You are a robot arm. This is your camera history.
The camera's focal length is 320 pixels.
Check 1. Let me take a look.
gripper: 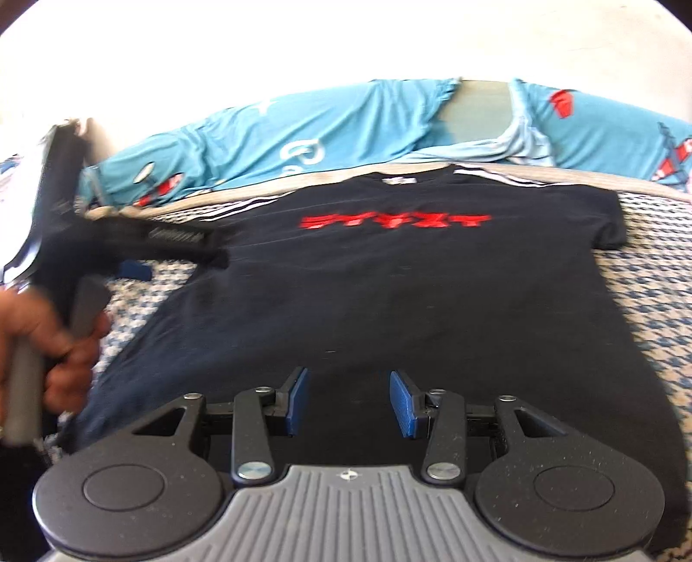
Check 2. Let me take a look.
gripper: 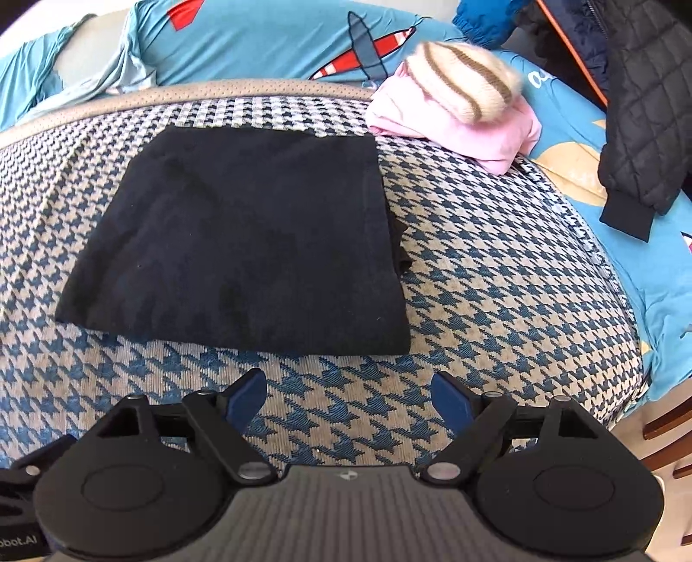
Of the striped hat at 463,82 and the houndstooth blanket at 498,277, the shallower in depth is the houndstooth blanket.
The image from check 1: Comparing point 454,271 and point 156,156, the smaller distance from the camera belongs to point 454,271.
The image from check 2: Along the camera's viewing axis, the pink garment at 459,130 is 36 centimetres out.
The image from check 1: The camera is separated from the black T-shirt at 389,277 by 28 centimetres.
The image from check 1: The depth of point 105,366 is 24 centimetres.
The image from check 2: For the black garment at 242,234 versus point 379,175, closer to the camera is the black garment at 242,234.
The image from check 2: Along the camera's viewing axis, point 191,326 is 17 centimetres out.
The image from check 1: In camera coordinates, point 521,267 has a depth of 26 centimetres.
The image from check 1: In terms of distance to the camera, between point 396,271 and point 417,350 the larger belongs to point 396,271.
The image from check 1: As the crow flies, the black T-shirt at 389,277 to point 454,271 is 6 centimetres.
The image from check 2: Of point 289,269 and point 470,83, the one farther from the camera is point 470,83.
